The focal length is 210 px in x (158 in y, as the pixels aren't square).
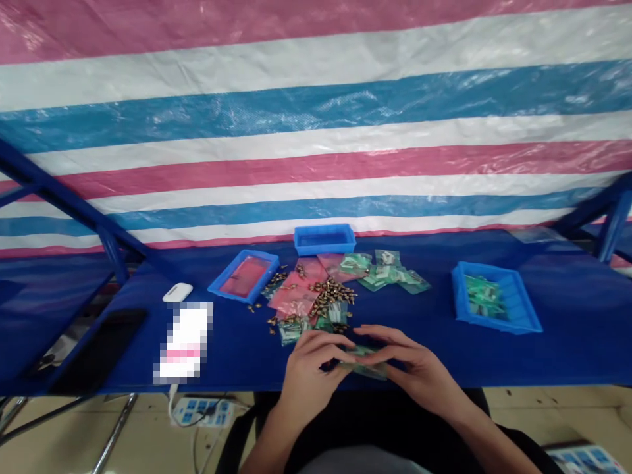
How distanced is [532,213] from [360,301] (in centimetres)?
53.8

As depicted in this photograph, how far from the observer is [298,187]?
47.4cm

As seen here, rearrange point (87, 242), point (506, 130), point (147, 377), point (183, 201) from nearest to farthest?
1. point (147, 377)
2. point (506, 130)
3. point (183, 201)
4. point (87, 242)

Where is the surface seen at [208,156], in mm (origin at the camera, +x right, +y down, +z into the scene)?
(-212, -208, 394)

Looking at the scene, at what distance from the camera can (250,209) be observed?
509mm

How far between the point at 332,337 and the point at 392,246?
0.436 meters

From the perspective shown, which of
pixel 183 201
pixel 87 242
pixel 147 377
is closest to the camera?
pixel 147 377

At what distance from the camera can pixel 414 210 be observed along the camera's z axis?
0.527 m

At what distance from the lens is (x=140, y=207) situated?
1.520ft

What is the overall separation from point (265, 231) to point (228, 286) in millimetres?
212

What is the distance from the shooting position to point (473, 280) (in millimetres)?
440

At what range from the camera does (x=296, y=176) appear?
0.450m

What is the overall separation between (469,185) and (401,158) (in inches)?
6.90

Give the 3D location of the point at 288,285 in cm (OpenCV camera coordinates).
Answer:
(-6.0, 13.6, 43.5)

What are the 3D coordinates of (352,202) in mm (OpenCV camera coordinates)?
(88, -113, 521)

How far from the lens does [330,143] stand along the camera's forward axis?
39.2cm

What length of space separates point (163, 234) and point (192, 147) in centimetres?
32.3

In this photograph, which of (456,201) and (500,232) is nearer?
(456,201)

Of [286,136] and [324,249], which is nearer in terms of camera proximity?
[286,136]

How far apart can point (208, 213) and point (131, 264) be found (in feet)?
1.263

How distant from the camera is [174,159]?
15.37 inches

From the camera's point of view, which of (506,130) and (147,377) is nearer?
(147,377)

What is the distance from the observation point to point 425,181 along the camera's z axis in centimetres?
48.1
